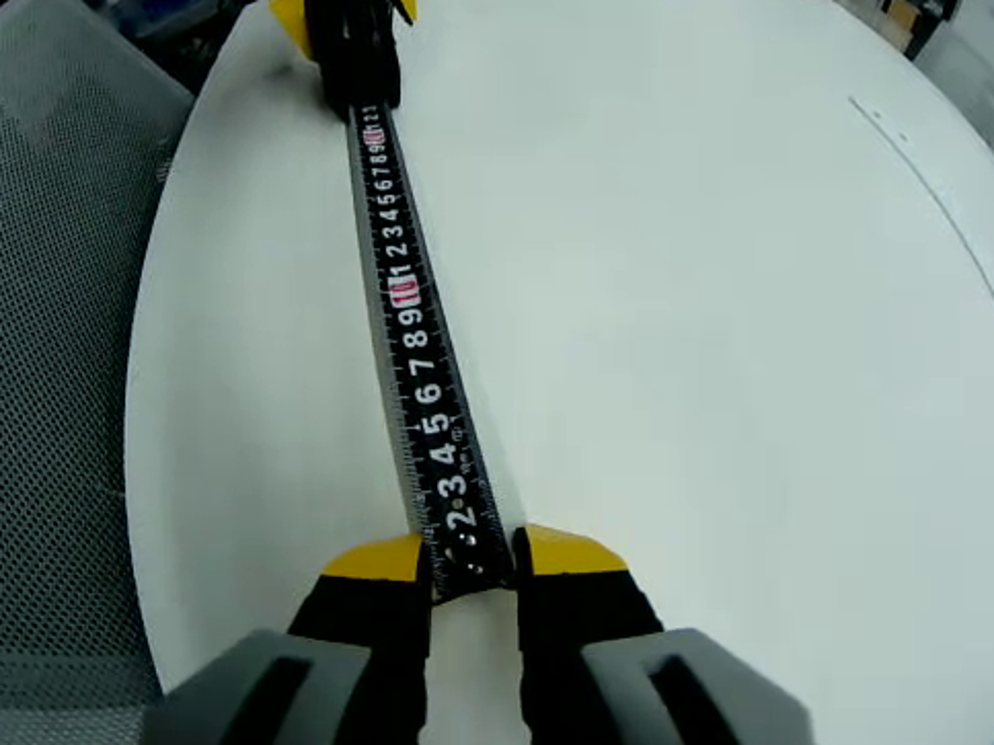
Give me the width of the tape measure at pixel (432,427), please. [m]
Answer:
Probably around 0.027 meters.
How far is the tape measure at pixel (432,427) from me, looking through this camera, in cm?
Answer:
13.2 centimeters from the camera.
